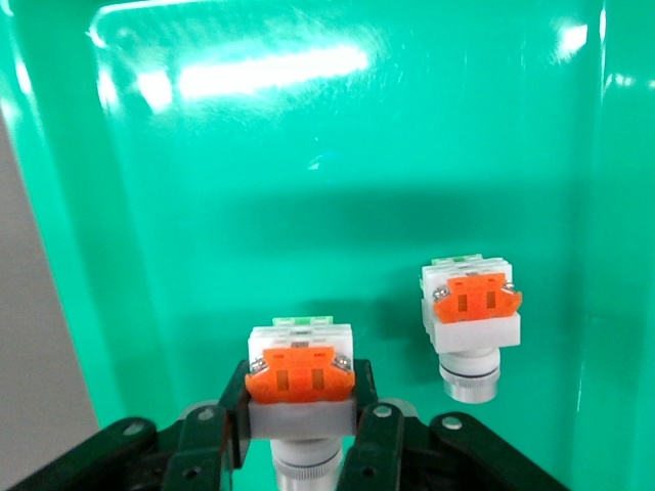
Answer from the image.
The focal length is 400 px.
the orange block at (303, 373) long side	4 centimetres.
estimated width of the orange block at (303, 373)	2 centimetres.
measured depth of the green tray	18 centimetres.
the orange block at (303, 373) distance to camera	13 centimetres.
